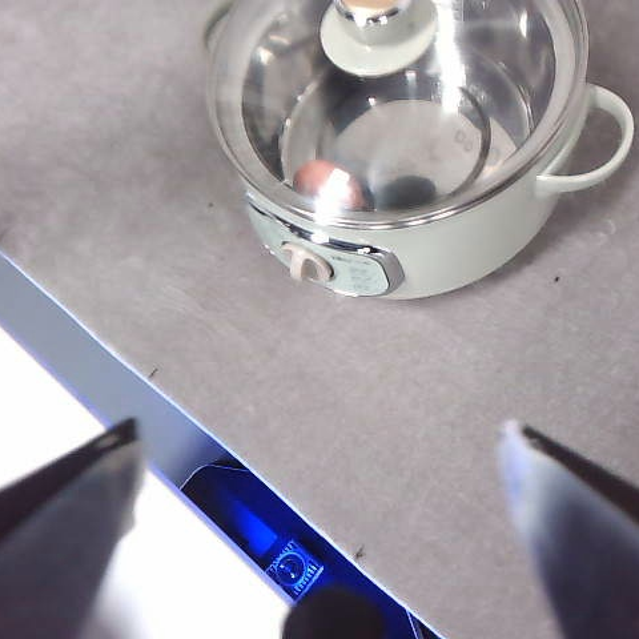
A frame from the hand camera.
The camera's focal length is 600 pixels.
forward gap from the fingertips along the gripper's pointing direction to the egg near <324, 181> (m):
0.351
